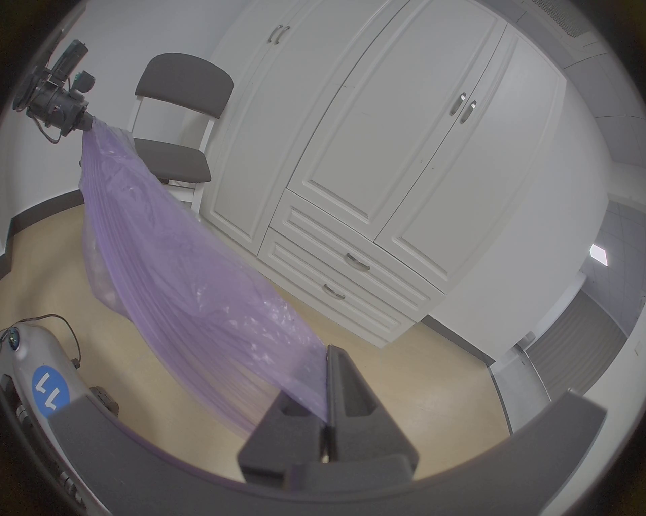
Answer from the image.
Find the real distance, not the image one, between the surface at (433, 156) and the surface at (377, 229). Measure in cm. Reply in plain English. Straight line: 32.7 cm.
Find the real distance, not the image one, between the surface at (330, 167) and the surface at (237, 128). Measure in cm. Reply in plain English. Straight line: 46.7 cm.
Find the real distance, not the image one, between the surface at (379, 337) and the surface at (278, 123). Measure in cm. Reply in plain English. Straight line: 105.3 cm.
